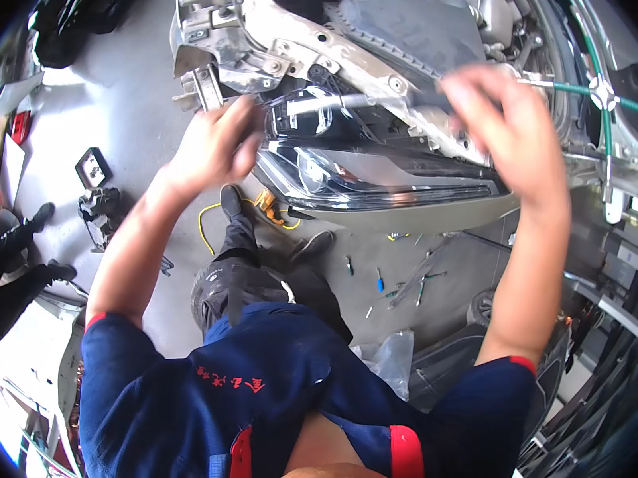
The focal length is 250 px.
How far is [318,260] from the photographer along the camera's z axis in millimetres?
1385

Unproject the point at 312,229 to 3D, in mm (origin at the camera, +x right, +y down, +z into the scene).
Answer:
(-35, -55, 1407)

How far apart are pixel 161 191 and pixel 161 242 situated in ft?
0.221

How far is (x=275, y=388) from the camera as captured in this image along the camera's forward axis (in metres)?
0.208

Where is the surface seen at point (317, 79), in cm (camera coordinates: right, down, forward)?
(-0.3, -25.7, 33.3)

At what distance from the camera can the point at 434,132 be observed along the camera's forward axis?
1.254 feet

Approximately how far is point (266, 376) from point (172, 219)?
211mm

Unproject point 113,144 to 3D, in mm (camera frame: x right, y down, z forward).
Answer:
(-1134, -537, 913)

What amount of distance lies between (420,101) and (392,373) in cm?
172.2

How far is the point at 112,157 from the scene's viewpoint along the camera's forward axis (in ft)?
3.042

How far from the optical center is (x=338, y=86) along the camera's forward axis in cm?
34.1

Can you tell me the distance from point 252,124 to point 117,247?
0.216 metres

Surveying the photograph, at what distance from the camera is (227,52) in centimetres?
29.0

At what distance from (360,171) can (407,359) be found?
1627 millimetres

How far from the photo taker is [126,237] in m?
0.226

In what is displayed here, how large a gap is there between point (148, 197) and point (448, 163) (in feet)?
1.516

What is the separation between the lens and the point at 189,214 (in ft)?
3.765

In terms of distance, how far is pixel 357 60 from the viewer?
0.306 meters
